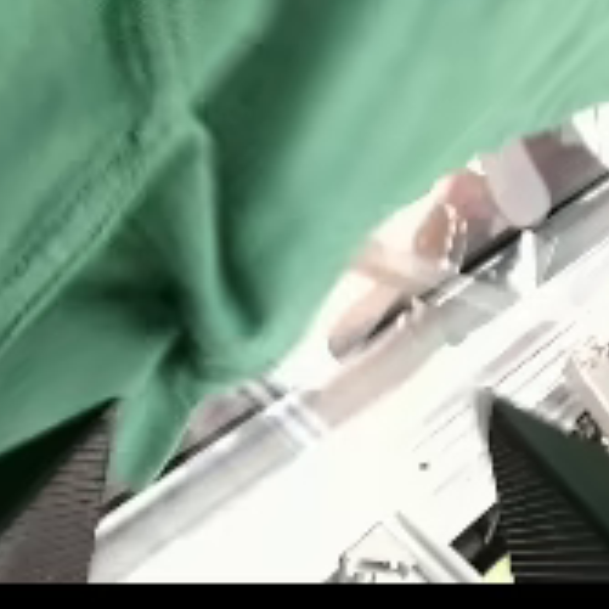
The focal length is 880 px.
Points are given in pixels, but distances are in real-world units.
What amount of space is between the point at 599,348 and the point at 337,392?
0.27 metres

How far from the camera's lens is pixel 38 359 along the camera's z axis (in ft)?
0.79

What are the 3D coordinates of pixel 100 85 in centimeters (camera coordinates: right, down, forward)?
(-4.5, -4.8, 19.2)

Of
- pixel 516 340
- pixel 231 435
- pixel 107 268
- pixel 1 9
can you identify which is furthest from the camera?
pixel 516 340

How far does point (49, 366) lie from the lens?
24.4 cm

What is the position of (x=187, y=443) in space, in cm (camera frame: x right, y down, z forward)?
(-4.7, 5.6, 35.6)

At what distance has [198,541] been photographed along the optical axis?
39.6cm

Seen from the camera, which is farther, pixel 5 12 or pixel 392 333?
pixel 392 333

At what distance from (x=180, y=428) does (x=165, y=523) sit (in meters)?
0.08

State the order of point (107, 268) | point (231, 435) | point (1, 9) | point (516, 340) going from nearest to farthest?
point (1, 9) < point (107, 268) < point (231, 435) < point (516, 340)

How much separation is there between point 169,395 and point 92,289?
0.07 meters

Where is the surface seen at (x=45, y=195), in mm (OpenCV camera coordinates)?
(-60, -26, 204)

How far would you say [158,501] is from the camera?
1.178 ft

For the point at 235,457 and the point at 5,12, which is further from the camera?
the point at 235,457

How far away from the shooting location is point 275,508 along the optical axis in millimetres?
429

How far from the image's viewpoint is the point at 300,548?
0.48 metres

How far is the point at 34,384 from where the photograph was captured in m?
0.25

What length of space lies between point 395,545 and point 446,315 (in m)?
0.14

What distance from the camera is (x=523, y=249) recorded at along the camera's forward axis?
0.47 meters

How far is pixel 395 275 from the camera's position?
1.270ft

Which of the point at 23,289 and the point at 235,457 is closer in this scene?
the point at 23,289

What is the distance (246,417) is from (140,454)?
7.6 centimetres
